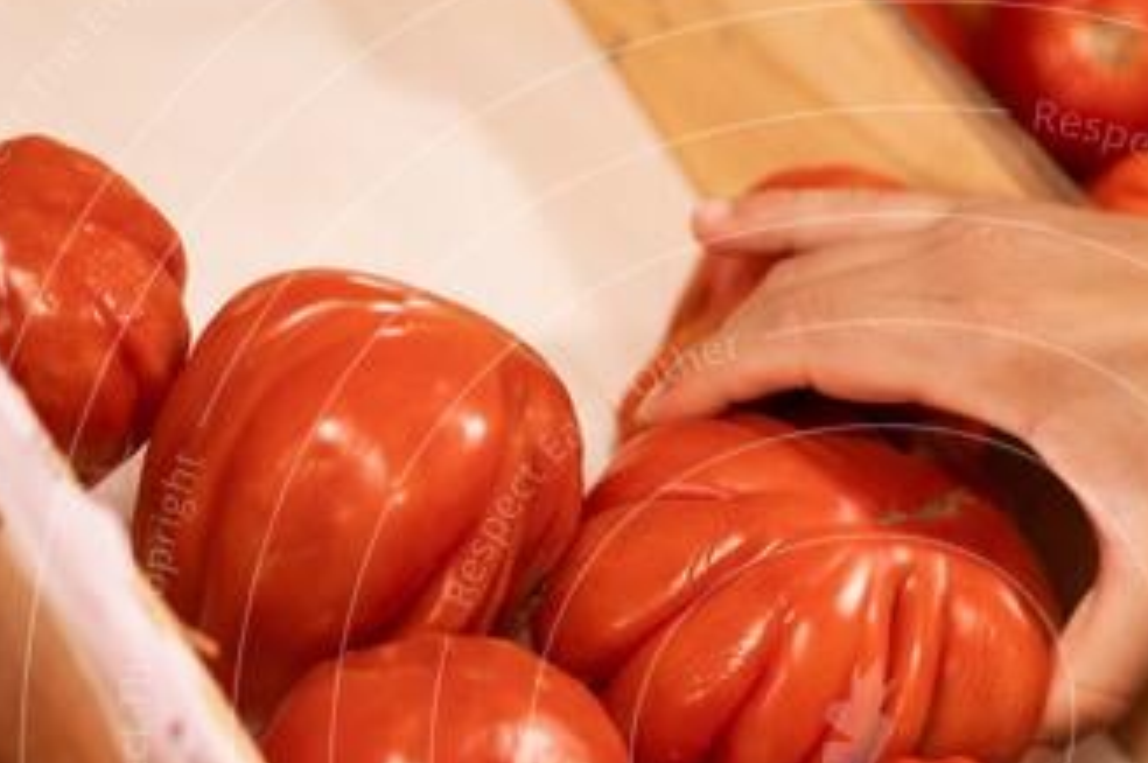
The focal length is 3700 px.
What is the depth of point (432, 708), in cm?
88.5
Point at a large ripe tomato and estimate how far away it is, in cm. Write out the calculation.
Pixel: (796, 614)
Edge pixels: (547, 589), (1051, 638)
Span in the image = sqrt((1051 - 547)^2 + (638 - 589)^2) = 506 px
Actual span: about 13.0 cm
Depth = focal length * actual span / span in the image = 3700 * 13.0 / 506 = 95.1 cm
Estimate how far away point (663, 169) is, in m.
1.10
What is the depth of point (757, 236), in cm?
101.7
